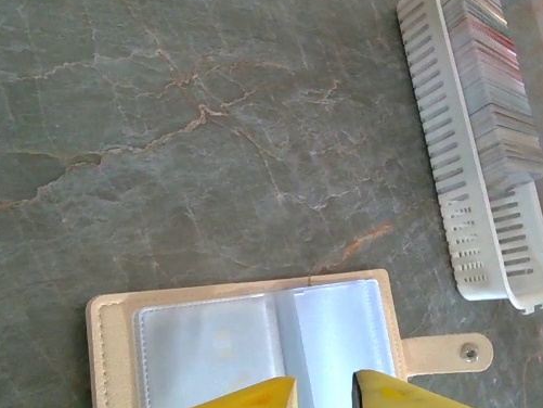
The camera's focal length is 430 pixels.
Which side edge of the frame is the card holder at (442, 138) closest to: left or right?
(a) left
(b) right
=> (b) right
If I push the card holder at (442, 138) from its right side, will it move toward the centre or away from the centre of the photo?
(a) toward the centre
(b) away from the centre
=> (a) toward the centre
